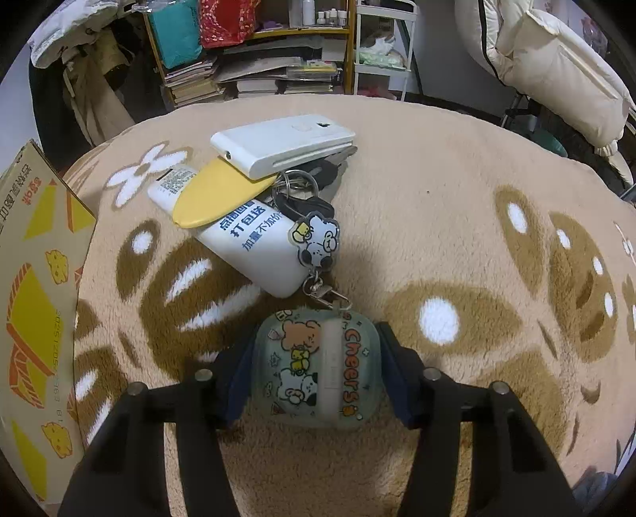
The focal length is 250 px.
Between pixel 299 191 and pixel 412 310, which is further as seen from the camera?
pixel 299 191

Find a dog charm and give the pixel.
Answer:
[316,239]

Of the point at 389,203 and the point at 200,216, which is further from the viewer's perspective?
the point at 389,203

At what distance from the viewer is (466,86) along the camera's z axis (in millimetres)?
828

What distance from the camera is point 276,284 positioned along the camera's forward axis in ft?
0.415

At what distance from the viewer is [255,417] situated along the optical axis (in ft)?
0.333

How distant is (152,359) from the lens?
10.9 cm

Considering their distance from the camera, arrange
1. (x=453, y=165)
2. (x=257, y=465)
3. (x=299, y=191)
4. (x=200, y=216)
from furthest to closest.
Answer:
(x=453, y=165) > (x=299, y=191) > (x=200, y=216) > (x=257, y=465)

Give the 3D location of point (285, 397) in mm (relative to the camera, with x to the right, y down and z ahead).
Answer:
(-13, 52, 86)

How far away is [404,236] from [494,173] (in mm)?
138

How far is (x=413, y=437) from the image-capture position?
0.305 feet

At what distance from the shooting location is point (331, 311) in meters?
0.104

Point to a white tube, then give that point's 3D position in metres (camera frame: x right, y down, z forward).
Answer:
(247, 235), at (-0.038, -0.016, 0.126)

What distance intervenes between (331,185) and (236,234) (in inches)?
2.96

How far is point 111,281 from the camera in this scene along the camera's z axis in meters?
0.127

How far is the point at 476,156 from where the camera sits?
7.36 inches

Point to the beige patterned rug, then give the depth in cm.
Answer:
[457, 239], 14.3 cm

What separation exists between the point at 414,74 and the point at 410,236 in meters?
1.180

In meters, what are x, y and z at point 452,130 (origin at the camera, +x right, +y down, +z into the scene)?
(0.148, -0.146, 0.209)

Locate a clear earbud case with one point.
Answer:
[318,366]

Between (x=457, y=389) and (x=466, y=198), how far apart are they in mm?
150
